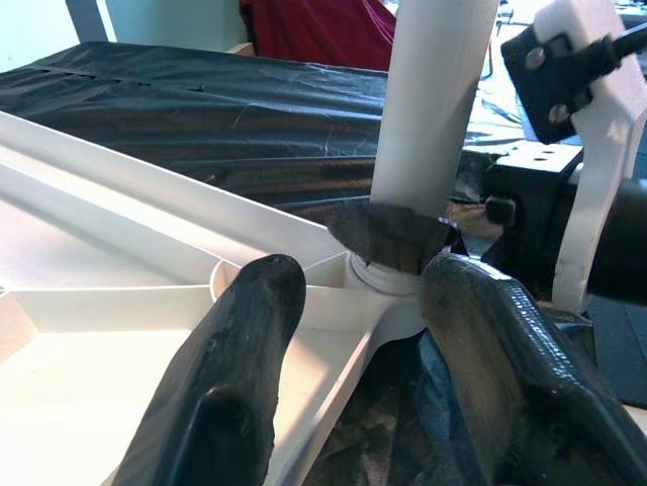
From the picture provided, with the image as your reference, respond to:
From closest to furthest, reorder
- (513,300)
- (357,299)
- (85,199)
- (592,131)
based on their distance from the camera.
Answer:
(513,300) → (592,131) → (357,299) → (85,199)

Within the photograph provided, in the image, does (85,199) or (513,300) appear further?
(85,199)

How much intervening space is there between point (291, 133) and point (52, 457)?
30.4 cm

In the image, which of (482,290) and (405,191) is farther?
(405,191)

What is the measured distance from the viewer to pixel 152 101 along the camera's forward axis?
43.9 centimetres

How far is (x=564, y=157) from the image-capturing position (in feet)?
0.503

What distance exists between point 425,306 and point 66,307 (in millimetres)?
168

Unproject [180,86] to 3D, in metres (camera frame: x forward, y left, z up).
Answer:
(0.478, 0.175, 0.183)

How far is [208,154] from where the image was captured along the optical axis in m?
0.347

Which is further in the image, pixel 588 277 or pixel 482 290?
pixel 588 277

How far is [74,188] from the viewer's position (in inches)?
11.47

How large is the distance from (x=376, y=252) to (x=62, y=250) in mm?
192

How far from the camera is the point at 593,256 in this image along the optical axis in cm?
13.8

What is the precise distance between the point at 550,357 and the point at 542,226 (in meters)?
0.104

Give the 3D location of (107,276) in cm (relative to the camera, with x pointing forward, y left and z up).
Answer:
(21.8, 11.9, -1.9)

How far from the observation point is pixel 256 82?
0.492 m

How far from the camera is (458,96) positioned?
5.50 inches

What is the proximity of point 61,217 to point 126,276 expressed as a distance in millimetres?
79

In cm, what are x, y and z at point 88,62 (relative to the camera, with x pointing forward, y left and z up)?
(55.7, 33.2, 24.8)

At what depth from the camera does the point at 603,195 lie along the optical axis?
0.431 ft

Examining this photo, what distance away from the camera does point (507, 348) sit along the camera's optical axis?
0.207 ft

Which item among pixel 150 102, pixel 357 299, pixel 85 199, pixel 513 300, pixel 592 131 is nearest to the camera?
pixel 513 300
